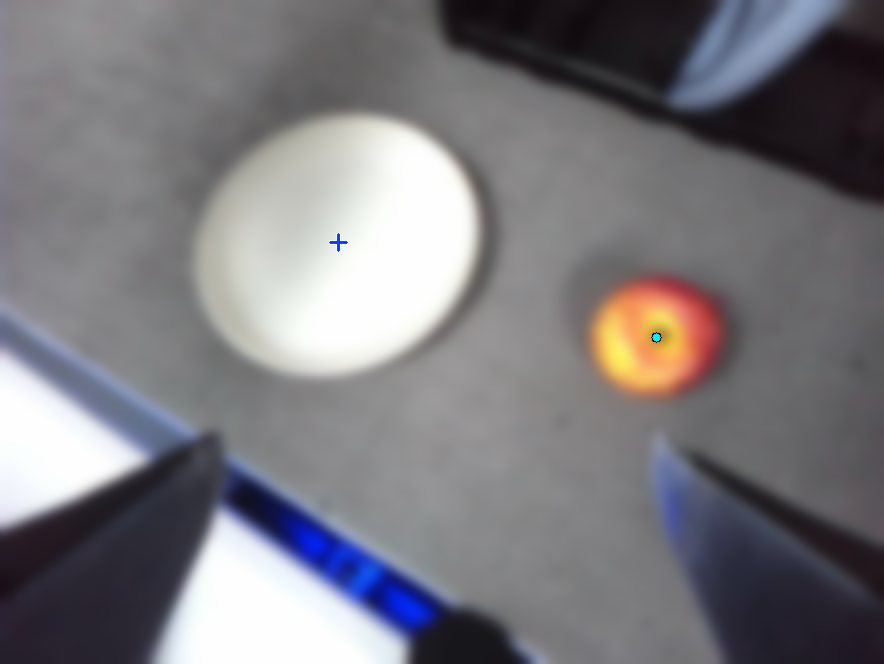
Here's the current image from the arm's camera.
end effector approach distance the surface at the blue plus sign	33.9 cm
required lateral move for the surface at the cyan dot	Right
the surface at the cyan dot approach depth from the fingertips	21.0 cm
